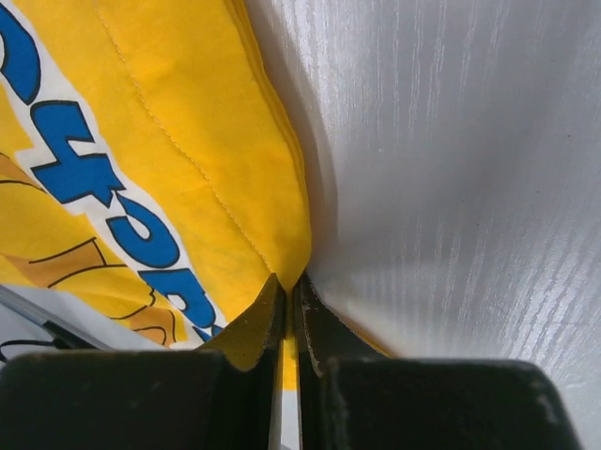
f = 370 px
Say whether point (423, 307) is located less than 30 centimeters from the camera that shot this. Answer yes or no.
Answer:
Yes.
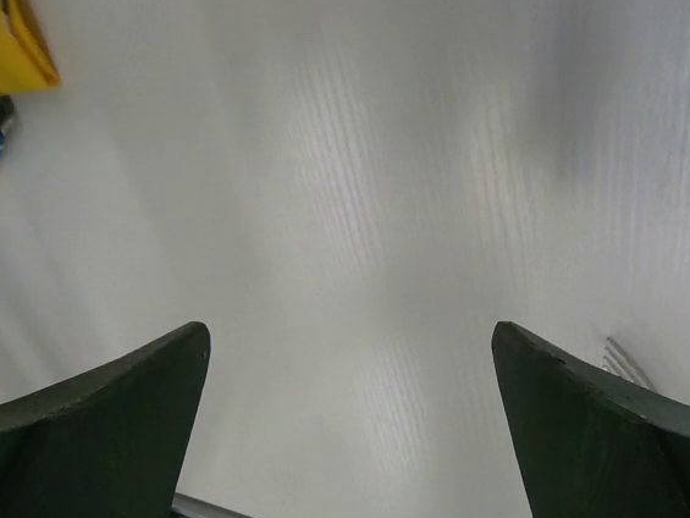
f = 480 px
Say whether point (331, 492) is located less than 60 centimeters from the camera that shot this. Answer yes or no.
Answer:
Yes.
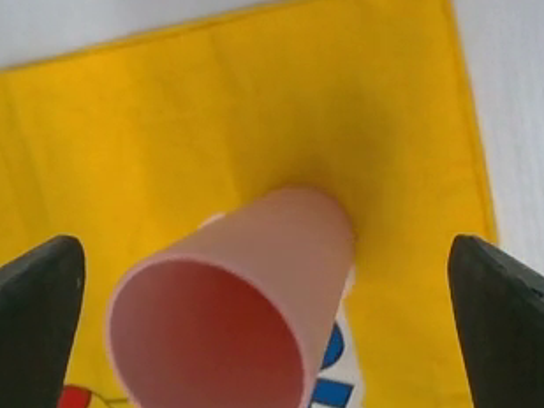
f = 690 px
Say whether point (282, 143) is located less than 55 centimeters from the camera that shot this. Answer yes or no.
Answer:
Yes.
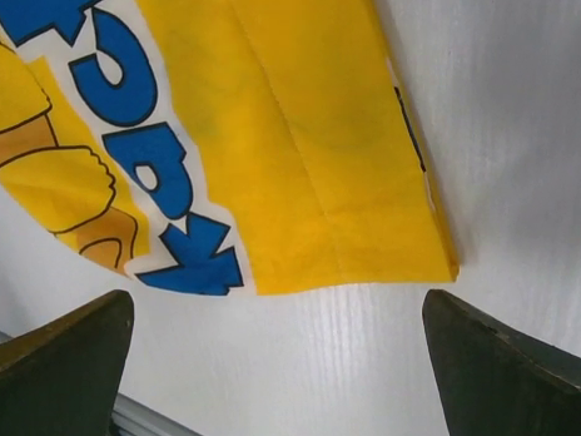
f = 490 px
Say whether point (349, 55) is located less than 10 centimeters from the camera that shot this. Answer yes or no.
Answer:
No.
